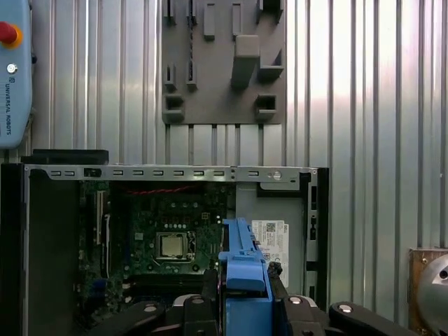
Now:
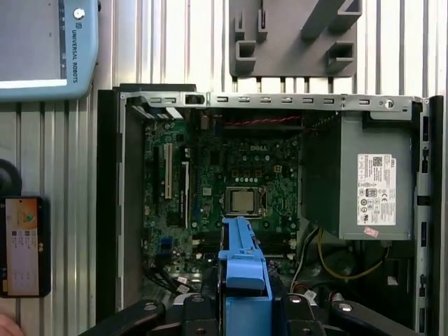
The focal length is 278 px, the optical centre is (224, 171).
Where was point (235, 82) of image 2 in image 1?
[168, 129]
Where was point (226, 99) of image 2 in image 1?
[121, 172]
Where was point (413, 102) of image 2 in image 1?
[300, 173]
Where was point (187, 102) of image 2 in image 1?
[86, 175]
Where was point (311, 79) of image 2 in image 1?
[241, 126]
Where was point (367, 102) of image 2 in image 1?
[257, 174]
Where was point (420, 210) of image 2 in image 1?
[308, 275]
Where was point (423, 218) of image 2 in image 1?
[311, 282]
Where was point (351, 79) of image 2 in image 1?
[280, 126]
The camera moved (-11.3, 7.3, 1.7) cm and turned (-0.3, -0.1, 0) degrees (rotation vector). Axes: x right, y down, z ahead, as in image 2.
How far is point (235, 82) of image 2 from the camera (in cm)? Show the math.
In image 1: (168, 129)
Lens distortion: small
With the camera's turn undone = (168, 129) rotated by (0.3, 0.1, 0) degrees = (168, 128)
Parallax in x = 168 − 235 = -67 px
Pixels from centre = 168 − 224 = -56 px
Depth = (focal length × move right − pixels from centre × move ahead) ÷ parallax = (278 × (-11.3) − (-56) × 1.7) ÷ (-67) = (-3141.4 − (-95.2)) ÷ (-67) = -3046.2 ÷ (-67) = 45.5 cm
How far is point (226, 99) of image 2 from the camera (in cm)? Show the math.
In image 1: (121, 172)
Lens distortion: small
With the camera's turn undone = (121, 172) rotated by (0.3, 0.1, 0) degrees = (122, 171)
Parallax in x = 122 − 226 = -104 px
Pixels from centre = 122 − 224 = -102 px
Depth = (focal length × move right − pixels from centre × move ahead) ÷ parallax = (278 × (-11.3) − (-102) × 1.7) ÷ (-104) = (-3141.4 − (-173.4)) ÷ (-104) = -2968 ÷ (-104) = 28.5 cm
